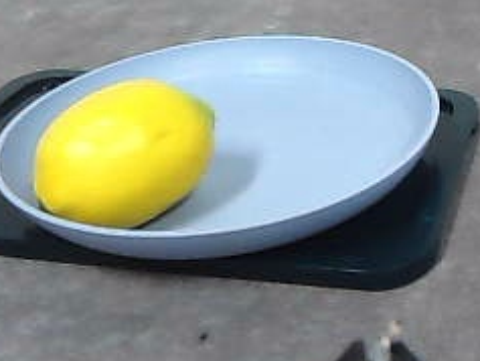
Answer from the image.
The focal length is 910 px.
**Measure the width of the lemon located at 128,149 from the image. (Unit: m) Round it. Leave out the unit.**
0.07

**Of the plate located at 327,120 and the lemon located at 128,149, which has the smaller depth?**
lemon

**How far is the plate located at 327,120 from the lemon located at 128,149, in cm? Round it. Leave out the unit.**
12

